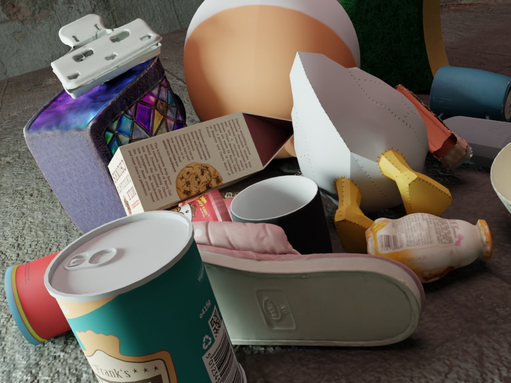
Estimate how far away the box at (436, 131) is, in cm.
67.3
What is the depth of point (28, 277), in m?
0.496
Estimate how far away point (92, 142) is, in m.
0.661
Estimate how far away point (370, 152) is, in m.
0.532
